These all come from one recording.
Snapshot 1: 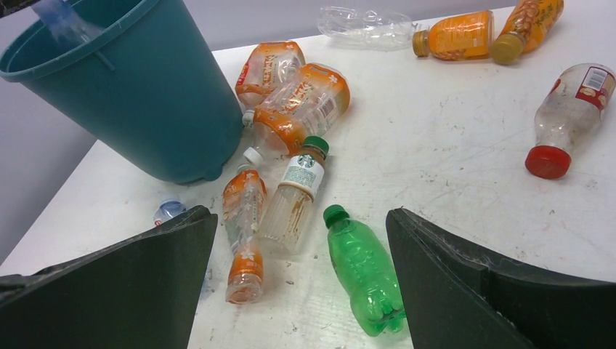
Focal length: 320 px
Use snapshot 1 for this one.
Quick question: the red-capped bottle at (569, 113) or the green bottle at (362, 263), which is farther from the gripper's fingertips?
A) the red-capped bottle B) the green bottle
A)
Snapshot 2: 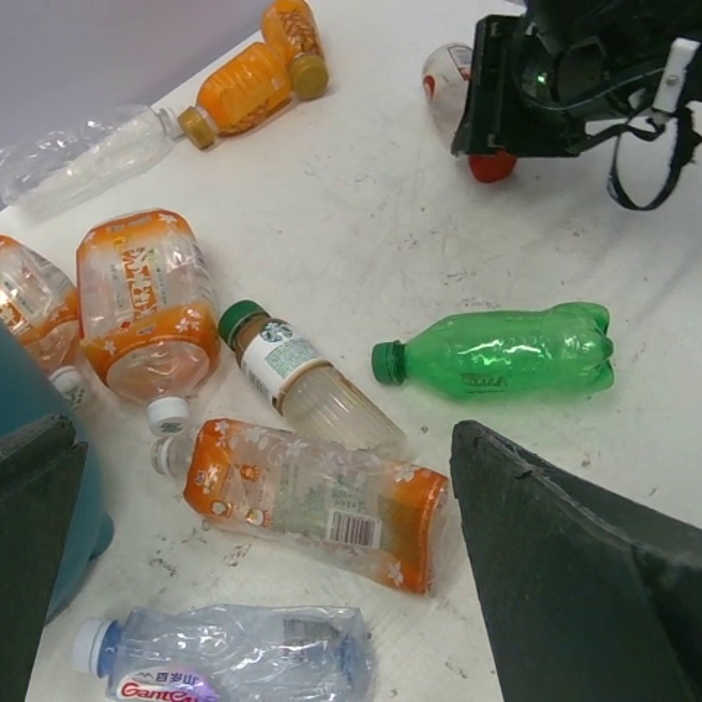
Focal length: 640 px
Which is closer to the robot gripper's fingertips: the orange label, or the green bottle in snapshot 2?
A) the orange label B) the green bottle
A)
